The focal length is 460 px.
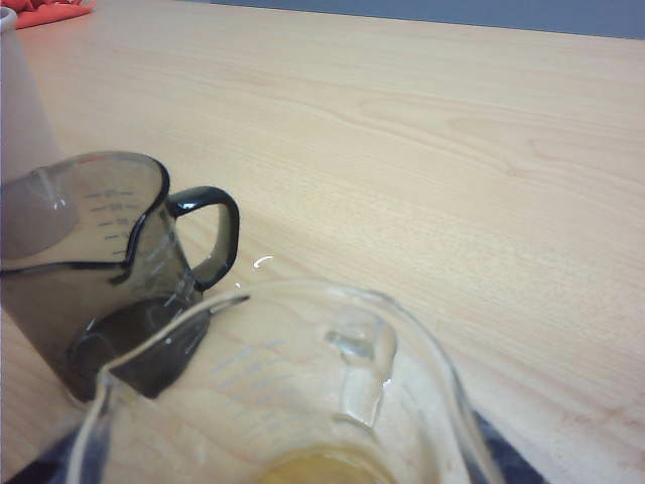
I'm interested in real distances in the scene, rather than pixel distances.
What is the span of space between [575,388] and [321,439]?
7.6 cm

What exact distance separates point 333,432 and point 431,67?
30.0 centimetres

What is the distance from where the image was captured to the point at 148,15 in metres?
0.599

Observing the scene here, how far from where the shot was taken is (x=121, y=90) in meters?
0.380

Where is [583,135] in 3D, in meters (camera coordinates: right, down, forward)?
(0.139, -0.057, 0.251)

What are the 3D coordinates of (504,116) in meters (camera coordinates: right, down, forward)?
(0.106, -0.075, 0.278)

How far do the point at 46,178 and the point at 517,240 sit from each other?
0.174m

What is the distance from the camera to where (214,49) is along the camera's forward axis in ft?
1.469

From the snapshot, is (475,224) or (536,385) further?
(475,224)

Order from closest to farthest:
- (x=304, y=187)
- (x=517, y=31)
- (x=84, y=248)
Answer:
(x=84, y=248) → (x=304, y=187) → (x=517, y=31)

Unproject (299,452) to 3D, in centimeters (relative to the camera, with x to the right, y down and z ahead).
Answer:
(-0.8, 6.1, 13.2)

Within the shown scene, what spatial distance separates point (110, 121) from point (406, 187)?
0.229 metres

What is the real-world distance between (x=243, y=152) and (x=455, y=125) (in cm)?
12.8

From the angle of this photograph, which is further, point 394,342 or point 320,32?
point 320,32

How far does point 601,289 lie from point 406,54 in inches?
10.99

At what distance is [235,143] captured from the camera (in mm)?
285

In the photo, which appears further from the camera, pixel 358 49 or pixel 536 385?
pixel 358 49

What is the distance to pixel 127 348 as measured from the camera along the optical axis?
0.443ft

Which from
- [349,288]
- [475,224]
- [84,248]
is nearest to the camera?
[84,248]

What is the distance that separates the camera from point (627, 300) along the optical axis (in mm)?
160

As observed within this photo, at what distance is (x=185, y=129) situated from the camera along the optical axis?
1.010 ft

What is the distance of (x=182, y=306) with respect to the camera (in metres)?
0.146

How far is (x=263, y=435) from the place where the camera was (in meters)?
0.136
